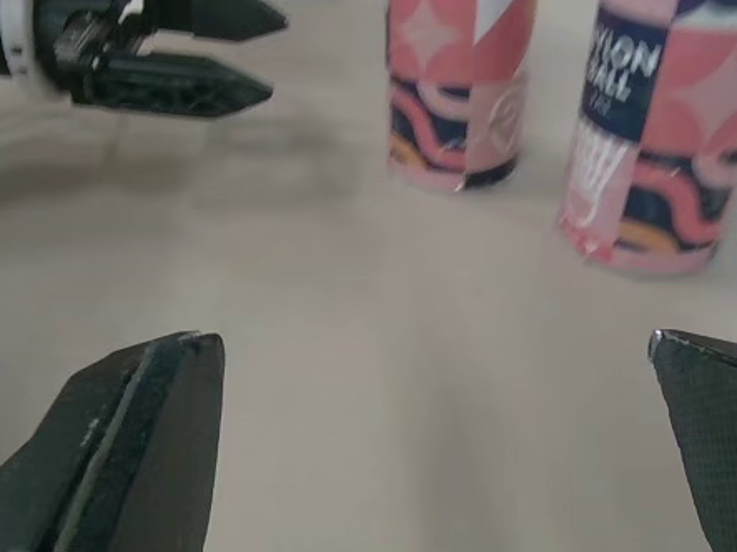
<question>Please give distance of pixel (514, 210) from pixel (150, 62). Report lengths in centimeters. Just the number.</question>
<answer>17.1</answer>
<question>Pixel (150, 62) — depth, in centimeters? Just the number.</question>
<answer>28.0</answer>
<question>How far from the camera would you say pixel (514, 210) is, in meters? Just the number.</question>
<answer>0.293</answer>
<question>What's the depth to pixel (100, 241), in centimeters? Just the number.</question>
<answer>27.8</answer>
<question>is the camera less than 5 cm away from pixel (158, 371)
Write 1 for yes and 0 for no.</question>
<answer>0</answer>
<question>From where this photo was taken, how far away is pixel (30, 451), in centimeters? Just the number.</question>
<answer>6.2</answer>
